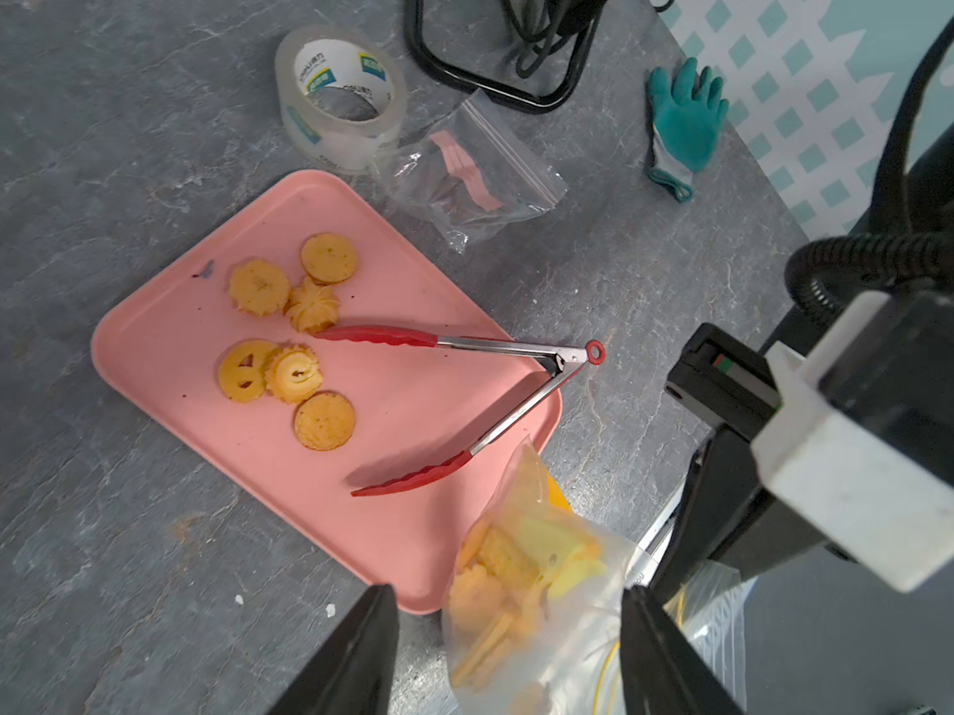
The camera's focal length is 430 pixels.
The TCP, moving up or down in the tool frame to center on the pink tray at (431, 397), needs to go 0.098 meters down.
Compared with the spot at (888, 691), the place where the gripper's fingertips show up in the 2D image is higher.
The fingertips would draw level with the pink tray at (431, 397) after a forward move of 0.254 meters.
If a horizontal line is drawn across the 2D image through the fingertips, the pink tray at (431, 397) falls above it.
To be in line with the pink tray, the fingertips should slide 0.063 meters to the left.
